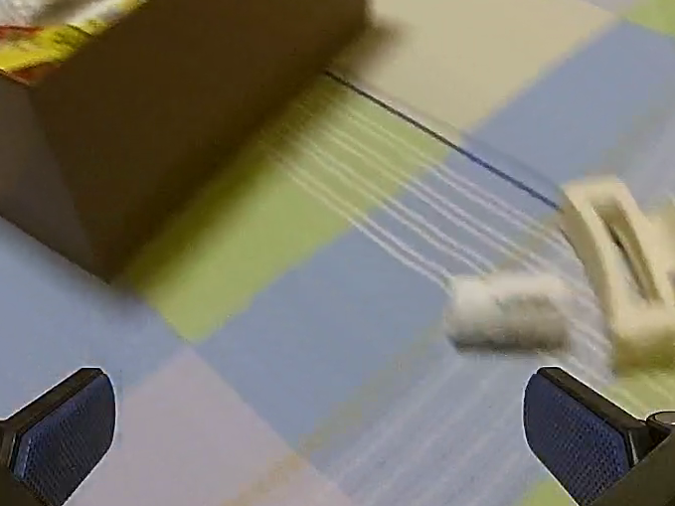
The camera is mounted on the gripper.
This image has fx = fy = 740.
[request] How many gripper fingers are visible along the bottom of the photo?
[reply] Two gripper fingers.
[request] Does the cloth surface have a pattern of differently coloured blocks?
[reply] Yes, the cloth is patterned with blocks of different colours.
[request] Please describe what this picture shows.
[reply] The picture shows a brown box, a small white cylindrical object and a cream-coloured object with a slot on a cloth patterned in blue, green, beige and pale pink, with two gripper fingers at the bottom.
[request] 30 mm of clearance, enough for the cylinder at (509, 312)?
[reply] No
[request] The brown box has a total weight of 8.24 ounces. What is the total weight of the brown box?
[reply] 8.24 ounces.
